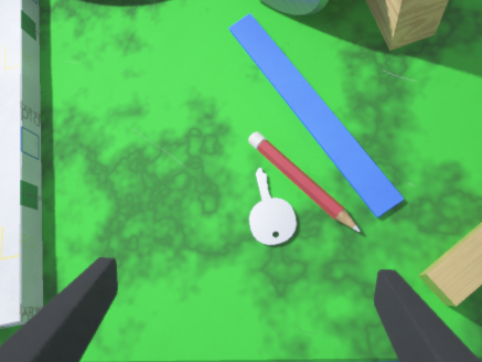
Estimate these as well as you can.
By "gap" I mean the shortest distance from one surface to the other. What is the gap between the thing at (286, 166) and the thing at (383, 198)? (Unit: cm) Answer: approx. 1.2 cm
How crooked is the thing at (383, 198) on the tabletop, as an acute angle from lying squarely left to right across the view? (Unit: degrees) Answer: approx. 58°
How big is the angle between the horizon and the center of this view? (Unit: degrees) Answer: approx. 70°
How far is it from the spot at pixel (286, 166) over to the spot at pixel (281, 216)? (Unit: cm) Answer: approx. 3.0 cm
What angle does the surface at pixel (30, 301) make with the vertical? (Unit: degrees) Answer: approx. 0°
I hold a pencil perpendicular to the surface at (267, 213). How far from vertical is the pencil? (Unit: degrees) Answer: approx. 0°
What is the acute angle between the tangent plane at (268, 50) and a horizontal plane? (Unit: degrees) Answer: approx. 0°
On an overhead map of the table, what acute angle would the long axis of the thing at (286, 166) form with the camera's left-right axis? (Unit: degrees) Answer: approx. 46°
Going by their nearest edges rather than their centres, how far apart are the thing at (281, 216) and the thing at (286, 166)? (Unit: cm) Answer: approx. 0.6 cm
